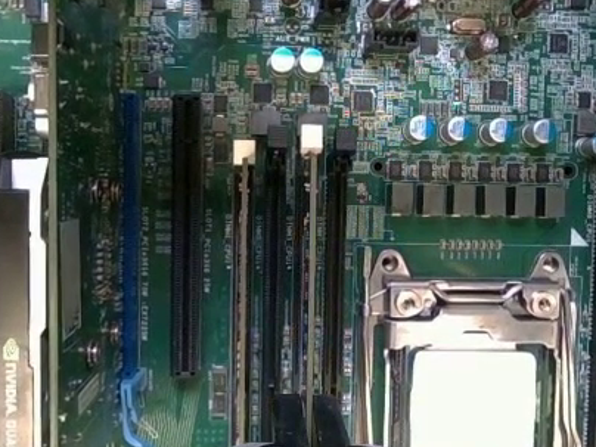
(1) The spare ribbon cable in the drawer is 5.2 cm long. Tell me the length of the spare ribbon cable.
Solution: 5.2 cm
(2) which of point (47, 407) and point (403, 427) does the camera see from farther away
Tell me briefly.
Solution: Point (403, 427), by depth.
(3) Which is at less depth: point (397, 313) or point (80, 227)? Answer in a sentence.
Solution: The nearer one is point (80, 227).
(4) Taking point (0, 344) as the closer one, how much farther is point (297, 222)? Answer in a sentence.
Solution: That's about 0.073 m.
(5) From the camera, how far is the graphics card at (19, 362)? Tell me briefly.
Solution: About 0.118 m from the camera.
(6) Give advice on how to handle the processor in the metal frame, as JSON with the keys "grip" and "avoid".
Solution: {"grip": "release the metal frame first, then lift the processor straight up by its edges", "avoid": "touching the contacts on its underside or bending the socket pins"}
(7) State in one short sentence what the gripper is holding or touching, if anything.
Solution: The dark gripper fingers appear to be closed around a thin upright stick in one of the memory slots.
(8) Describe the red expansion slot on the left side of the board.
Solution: There's no red slot there; it's blue.
